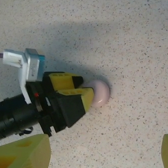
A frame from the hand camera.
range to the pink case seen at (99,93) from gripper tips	25.0 centimetres
